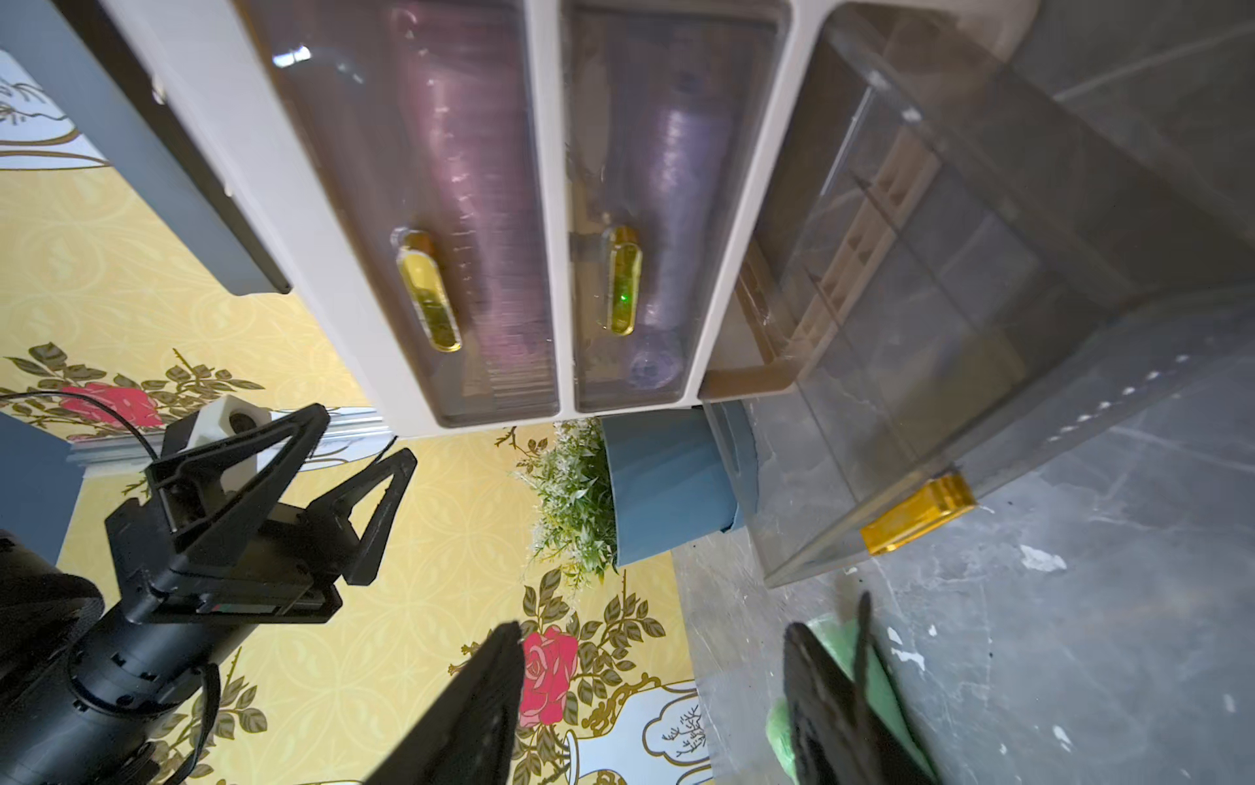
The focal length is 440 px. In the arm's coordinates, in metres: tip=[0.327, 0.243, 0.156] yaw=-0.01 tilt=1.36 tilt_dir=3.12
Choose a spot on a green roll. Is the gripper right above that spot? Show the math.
Green roll: at (884, 678)
Where the gripper would land: (1181, 539)
Gap right in the image: about -0.062 m
Gap up in the image: about -0.145 m
Image right, in the arm's axes = (cos(yaw), sin(yaw)) = (cos(-0.01), sin(-0.01)) = (1.000, -0.010)
Image up, in the arm's axes = (-sin(yaw), cos(yaw)) = (0.010, 1.000)
Move = gap right * image right + gap up * image up = -0.062 * (1.000, -0.010) + (-0.145) * (0.010, 1.000) = (-0.063, -0.144) m
New position = tip + move = (0.327, 0.243) + (-0.063, -0.144) = (0.264, 0.099) m
Distance to move = sqrt((-0.063)^2 + (-0.144)^2) = 0.157 m
Lined up (within 0.02 m)? 0.157 >= 0.02, so no
